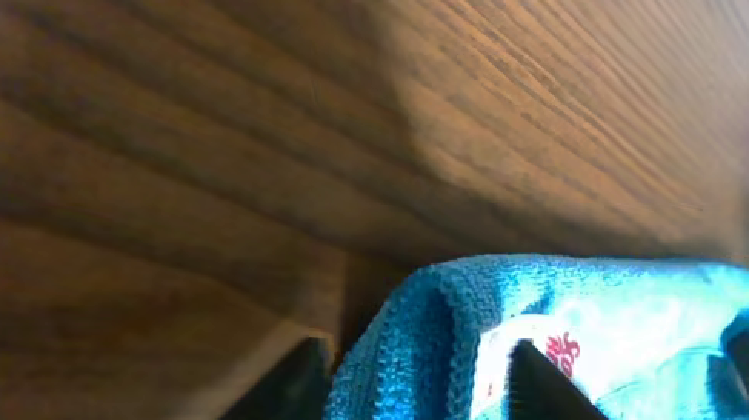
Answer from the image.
if the hand moves 4 centimetres straight ahead, does it still fall short of the blue cloth at x=672, y=305
Return JSON.
=> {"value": true}
How far does the blue cloth at x=672, y=305 sit to either side of the jaws? Measure in cm. Return JSON. Count right as positive.
=> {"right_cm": 10.5}
